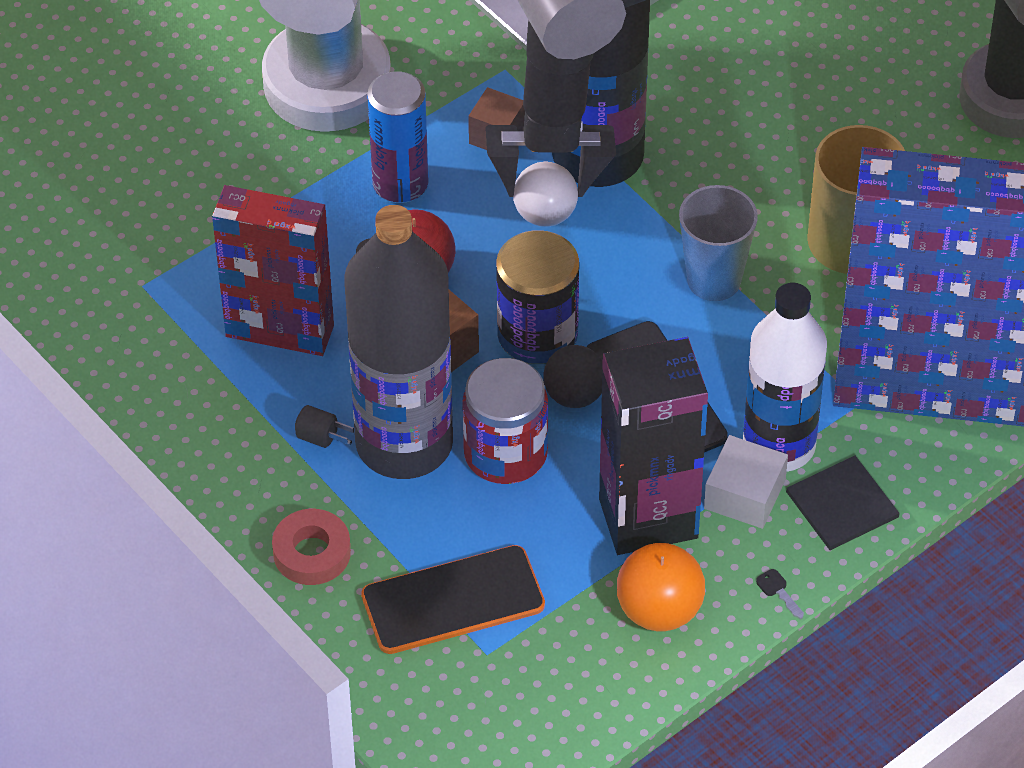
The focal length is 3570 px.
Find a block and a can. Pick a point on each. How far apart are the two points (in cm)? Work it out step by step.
Block: at (745, 481), depth ≈ 312.2 cm
Can: at (398, 136), depth ≈ 328.1 cm
Gap in the image plane ≈ 44.0 cm
Depth gap = 328.1 − 312.2 = 15.9 cm
Straight-line distance = √(gap in the image plane² + depth gap²) = √(44.0² + 15.9²) = 46.8 cm
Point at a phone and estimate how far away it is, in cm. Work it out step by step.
Location: (452, 599)
Edges: (370, 621), (535, 576)
Span in the image = √((535 − 370)² + (621 − 576)²) = 171 px
Physical span ≈ 14.9 cm
Distance = focal length × physical span / span in the image = 3570 × 14.9 / 171 = 311.1 cm
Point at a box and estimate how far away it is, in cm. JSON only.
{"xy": [652, 444], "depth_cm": 300.0}
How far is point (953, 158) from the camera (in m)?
3.003
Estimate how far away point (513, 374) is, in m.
3.119
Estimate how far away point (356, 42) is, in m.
3.379
